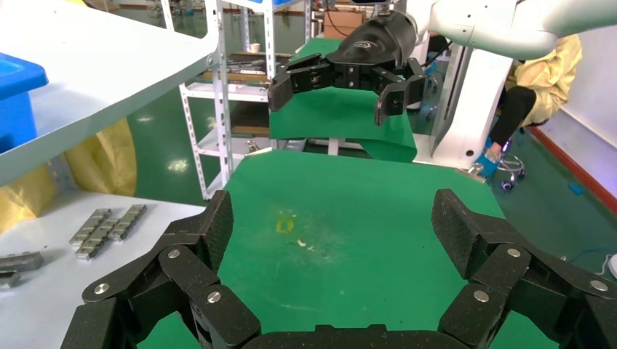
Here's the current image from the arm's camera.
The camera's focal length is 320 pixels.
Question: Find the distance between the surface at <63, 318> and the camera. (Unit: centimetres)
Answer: Roughly 54.4 centimetres.

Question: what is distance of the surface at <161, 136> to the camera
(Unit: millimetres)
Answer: Roughly 2563 millimetres.

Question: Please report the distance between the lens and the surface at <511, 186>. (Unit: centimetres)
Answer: Roughly 231.7 centimetres.

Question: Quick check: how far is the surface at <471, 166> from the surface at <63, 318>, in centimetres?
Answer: Roughly 215.2 centimetres.

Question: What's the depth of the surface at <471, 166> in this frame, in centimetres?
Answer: Roughly 206.4 centimetres.

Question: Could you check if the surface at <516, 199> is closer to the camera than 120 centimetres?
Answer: No.

